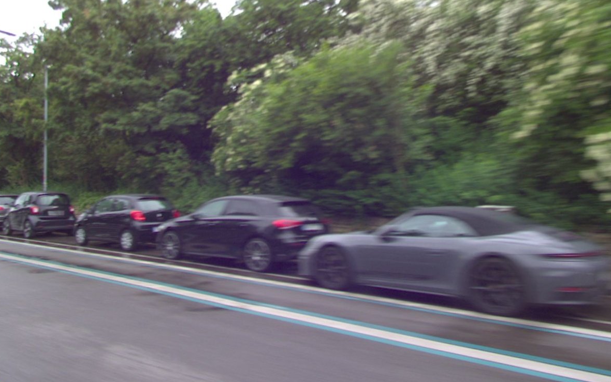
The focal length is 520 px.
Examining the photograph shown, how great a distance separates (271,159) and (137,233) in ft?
12.9

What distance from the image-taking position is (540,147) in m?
10.4

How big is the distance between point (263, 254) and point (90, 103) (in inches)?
520

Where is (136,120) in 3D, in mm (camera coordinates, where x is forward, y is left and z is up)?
(18127, 6080, 2468)

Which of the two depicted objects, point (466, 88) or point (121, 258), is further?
point (466, 88)

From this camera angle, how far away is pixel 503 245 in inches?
256

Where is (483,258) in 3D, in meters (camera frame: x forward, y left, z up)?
(6.79, -2.26, -0.84)

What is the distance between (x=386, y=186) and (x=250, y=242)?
168 inches

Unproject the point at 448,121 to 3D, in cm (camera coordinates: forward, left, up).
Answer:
(1462, -392, 187)

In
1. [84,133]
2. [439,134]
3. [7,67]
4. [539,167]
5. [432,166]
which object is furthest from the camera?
[7,67]

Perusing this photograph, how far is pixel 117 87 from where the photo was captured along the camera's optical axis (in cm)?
1813

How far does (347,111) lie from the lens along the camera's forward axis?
12.2 meters

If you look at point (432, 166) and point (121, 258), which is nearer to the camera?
point (121, 258)

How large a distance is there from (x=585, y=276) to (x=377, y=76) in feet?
22.0

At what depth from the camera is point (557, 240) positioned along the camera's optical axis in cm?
629

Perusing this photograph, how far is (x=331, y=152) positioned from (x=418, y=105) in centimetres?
301

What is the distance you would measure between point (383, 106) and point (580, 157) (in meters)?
4.46

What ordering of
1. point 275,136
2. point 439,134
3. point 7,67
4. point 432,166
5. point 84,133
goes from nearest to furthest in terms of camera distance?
point 432,166
point 275,136
point 439,134
point 84,133
point 7,67

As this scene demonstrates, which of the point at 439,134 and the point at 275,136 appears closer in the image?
the point at 275,136

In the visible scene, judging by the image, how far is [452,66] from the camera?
15.0 meters

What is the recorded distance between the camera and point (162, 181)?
20756 millimetres

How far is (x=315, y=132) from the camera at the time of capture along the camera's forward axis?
12596mm

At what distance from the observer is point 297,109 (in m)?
12.7
